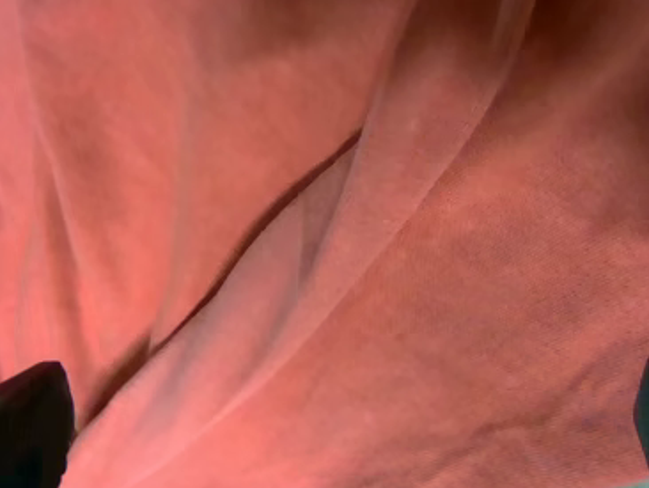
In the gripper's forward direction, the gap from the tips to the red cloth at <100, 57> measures 10.9 centimeters.
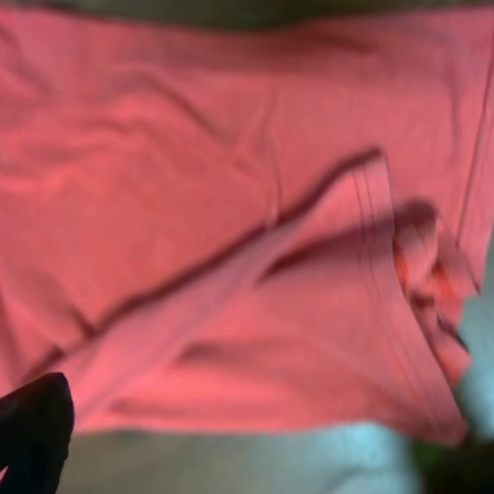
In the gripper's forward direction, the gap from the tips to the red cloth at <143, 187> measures 20.9 centimeters.
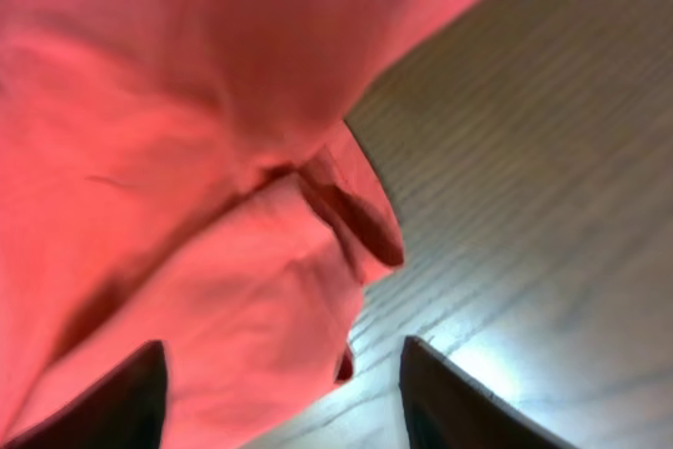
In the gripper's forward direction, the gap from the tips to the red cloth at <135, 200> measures 10.9 centimeters.
